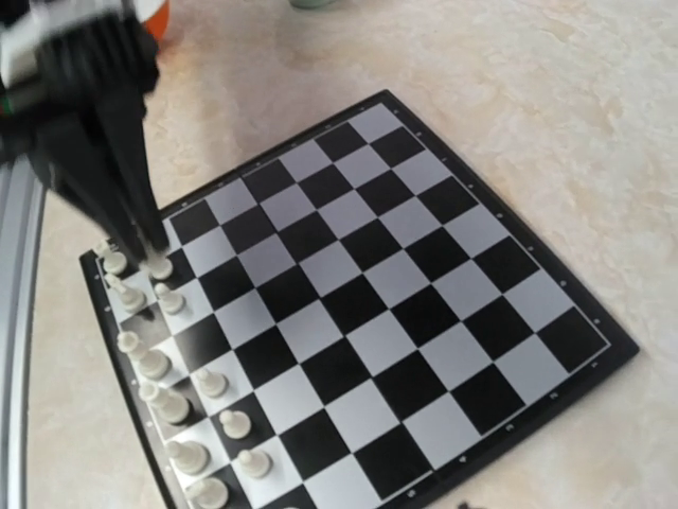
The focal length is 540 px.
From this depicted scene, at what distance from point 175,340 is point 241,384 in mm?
57

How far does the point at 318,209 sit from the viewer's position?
38.1cm

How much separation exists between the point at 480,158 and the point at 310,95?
16.4 cm

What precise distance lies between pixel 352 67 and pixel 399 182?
0.533 feet

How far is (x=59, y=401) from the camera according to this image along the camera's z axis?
351 millimetres

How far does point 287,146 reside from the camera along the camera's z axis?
420 mm

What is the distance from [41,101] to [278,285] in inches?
7.32

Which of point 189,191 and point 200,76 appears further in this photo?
point 200,76

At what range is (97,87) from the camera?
17.1 cm

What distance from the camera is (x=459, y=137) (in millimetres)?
420

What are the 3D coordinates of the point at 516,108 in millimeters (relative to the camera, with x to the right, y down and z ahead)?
(151, -121, 427)

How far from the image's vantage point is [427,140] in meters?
0.400

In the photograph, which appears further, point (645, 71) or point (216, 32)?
point (216, 32)

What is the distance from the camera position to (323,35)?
1.705ft

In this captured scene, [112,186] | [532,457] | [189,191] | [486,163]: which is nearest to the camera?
[112,186]

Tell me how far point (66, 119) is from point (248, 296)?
168mm

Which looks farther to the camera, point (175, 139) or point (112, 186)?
point (175, 139)

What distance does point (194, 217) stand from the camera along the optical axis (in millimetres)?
397

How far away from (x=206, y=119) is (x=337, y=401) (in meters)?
0.296

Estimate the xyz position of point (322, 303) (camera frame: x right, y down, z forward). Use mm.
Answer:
(-7, 31, 341)

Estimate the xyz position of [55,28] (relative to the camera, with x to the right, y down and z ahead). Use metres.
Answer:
(-0.096, -0.078, 0.166)

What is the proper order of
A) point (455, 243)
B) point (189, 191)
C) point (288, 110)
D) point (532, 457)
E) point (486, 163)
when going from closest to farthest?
point (532, 457), point (455, 243), point (486, 163), point (189, 191), point (288, 110)

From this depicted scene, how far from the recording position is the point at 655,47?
446mm
